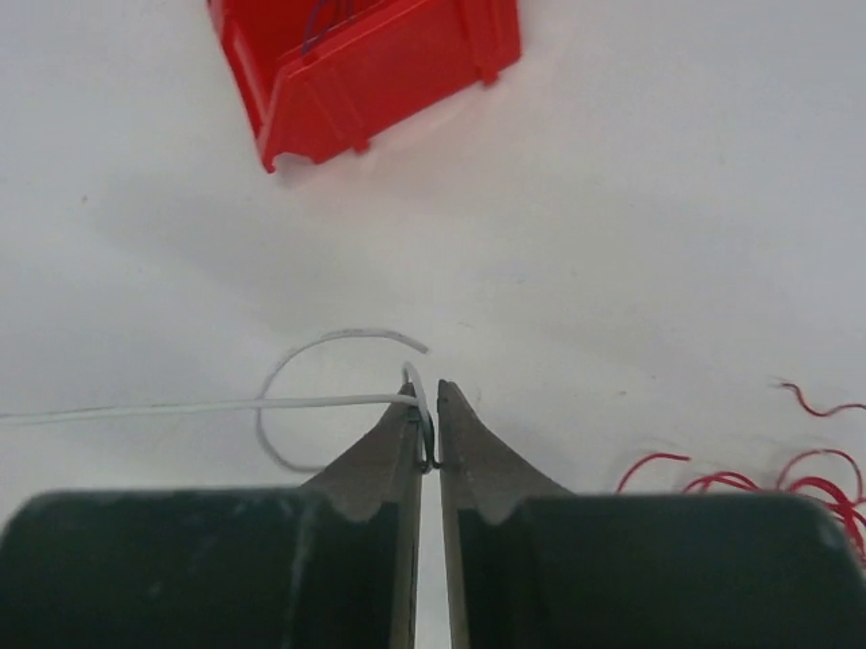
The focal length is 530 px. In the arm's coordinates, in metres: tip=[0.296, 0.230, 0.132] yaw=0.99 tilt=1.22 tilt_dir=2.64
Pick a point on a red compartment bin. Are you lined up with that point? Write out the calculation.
Red compartment bin: at (329, 70)
Spot straight below the gripper: (488, 444)
Offset right in the image ≈ -0.064 m
Offset up in the image ≈ 0.179 m
Image right, in the arm's axes = (cos(yaw), sin(yaw)) = (cos(0.99), sin(0.99)) = (0.549, 0.836)
Image up, in the arm's axes = (-sin(yaw), cos(yaw)) = (-0.836, 0.549)
Move = offset right × image right + offset up × image up = -0.064 × (0.549, 0.836) + 0.179 × (-0.836, 0.549) = (-0.185, 0.045) m
Goal = tip + move = (0.296, 0.230) + (-0.185, 0.045) = (0.111, 0.275) m
Distance to move = √((-0.185)² + 0.045²) = 0.190 m
Lined up (within 0.02 m)? 0.190 ≥ 0.02, so no
